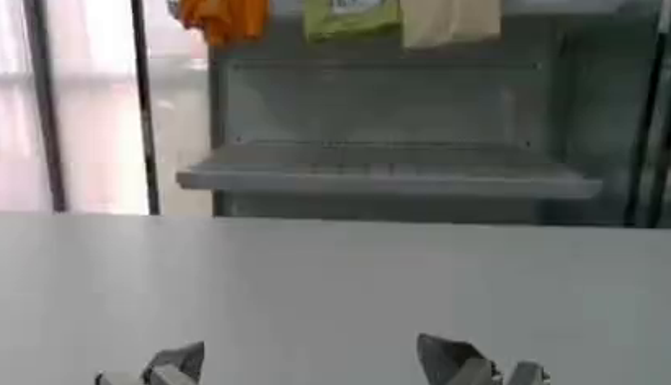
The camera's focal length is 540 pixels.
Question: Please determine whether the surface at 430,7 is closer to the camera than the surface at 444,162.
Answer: yes

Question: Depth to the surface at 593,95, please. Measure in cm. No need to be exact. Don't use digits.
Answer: one hundred thirty centimetres

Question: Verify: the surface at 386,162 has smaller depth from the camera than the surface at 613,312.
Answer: no

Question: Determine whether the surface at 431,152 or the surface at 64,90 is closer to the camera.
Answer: the surface at 431,152

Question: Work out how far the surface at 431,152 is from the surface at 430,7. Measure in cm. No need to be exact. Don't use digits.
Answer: forty-one centimetres

